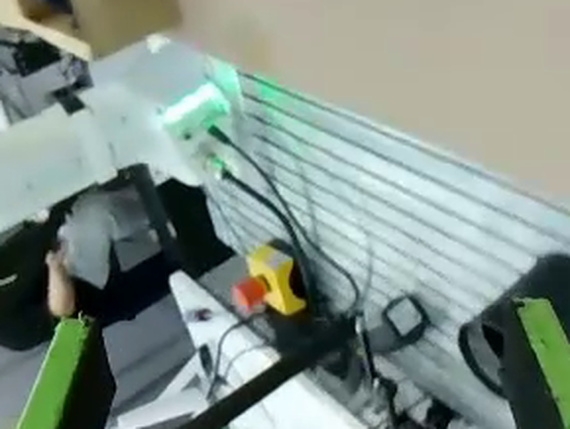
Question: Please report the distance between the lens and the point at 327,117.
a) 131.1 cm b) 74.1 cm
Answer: b)

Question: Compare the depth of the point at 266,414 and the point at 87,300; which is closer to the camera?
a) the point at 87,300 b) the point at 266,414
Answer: b)

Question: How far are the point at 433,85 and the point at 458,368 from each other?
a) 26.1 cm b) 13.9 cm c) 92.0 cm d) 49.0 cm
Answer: d)

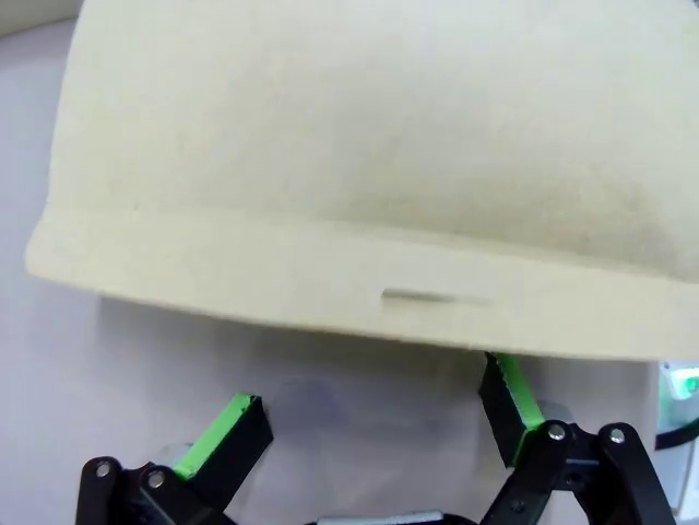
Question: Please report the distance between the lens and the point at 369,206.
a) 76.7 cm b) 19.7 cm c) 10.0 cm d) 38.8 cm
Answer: c)

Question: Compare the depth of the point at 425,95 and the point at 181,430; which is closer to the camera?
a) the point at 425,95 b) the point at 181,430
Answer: a)

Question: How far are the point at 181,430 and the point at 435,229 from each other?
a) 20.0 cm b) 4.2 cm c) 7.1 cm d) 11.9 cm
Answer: d)

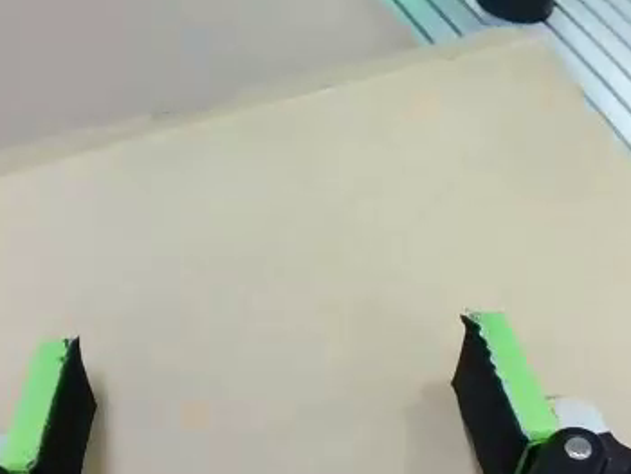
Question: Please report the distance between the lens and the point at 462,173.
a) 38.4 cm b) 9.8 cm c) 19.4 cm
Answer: c)

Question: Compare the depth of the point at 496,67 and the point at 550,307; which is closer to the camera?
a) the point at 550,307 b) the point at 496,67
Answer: a)

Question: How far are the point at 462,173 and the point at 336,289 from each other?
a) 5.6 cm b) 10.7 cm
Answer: a)

